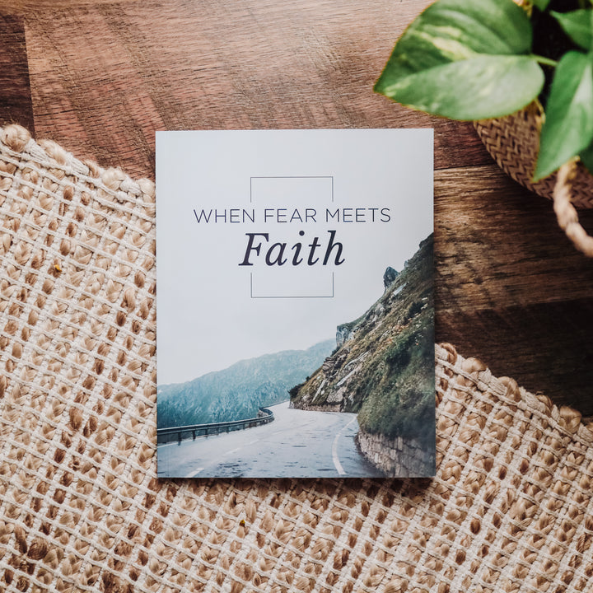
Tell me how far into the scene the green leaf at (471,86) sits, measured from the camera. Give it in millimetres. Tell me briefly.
About 485mm.
